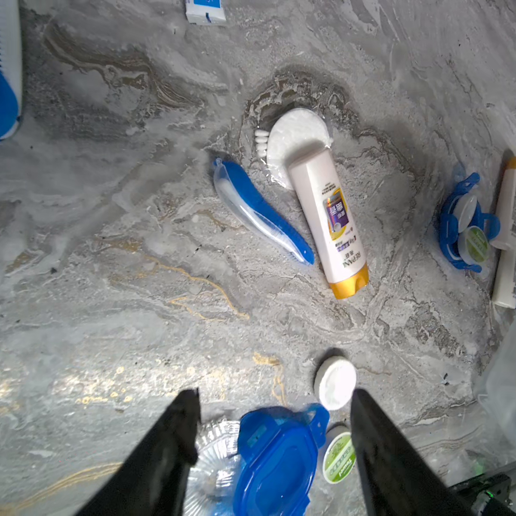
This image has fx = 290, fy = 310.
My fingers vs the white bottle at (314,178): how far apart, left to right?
30 mm right, approximately.
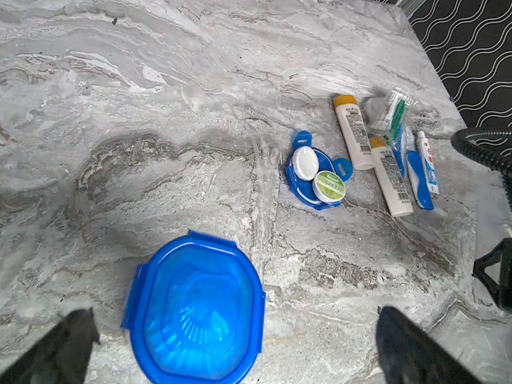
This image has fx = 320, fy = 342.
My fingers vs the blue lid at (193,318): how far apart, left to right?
25 mm left, approximately.
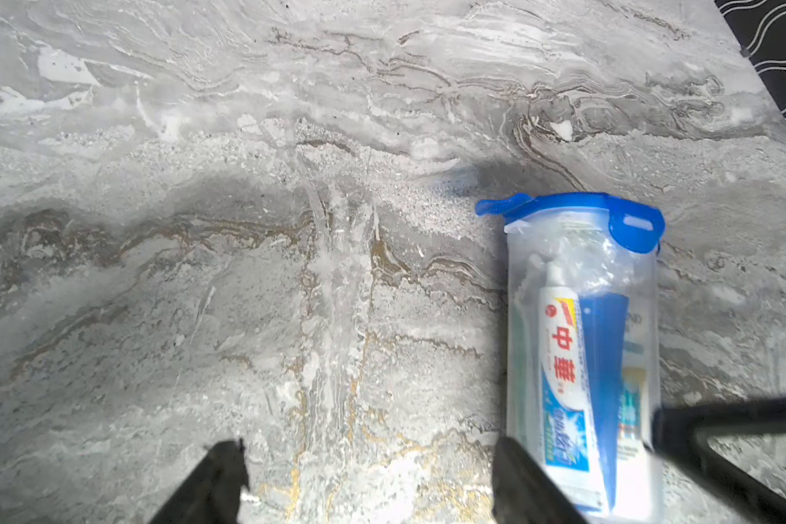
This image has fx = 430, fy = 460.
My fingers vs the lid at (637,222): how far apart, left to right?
137 mm right, approximately.
